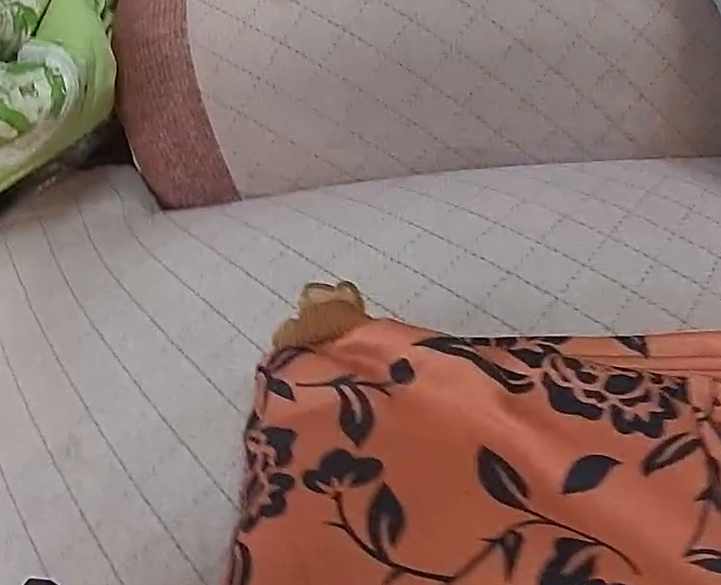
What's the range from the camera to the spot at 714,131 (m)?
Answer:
0.433 m
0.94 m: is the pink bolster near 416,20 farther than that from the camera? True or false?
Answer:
False
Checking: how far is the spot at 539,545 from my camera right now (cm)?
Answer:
18.9 cm
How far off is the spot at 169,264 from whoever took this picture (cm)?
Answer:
44.0 cm
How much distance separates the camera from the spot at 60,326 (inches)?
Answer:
16.1 in
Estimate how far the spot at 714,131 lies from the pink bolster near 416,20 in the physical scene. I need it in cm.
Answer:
24.6 cm
